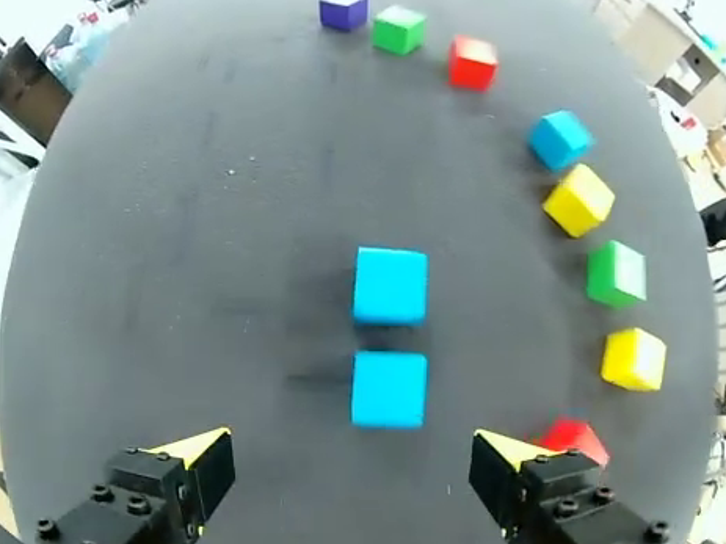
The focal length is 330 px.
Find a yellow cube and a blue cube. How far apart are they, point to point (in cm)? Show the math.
Yellow cube: pixel (580, 201), depth: about 15.1 cm
Blue cube: pixel (389, 378), depth: about 13.9 cm
Offset across the image: about 15.1 cm
Depth offset = 15.1 - 13.9 = 1.2 cm
Straight-line distance = sqrt(offset across the image^2 + depth offset^2) = sqrt(15.1^2 + 1.2^2) = 15.1 cm
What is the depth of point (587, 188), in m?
0.151
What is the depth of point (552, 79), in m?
0.202
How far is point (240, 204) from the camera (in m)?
0.180
